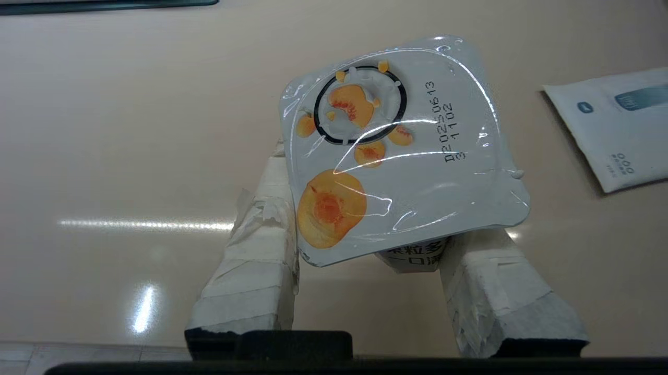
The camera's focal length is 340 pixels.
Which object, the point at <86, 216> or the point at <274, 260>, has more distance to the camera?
I think the point at <86, 216>.

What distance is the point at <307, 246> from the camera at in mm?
Approximately 93 mm.

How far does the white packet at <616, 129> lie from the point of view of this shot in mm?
Estimated at 254 mm.

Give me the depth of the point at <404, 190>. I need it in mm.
Close to 90 mm.

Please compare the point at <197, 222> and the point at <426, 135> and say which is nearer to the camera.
The point at <426, 135> is in front.

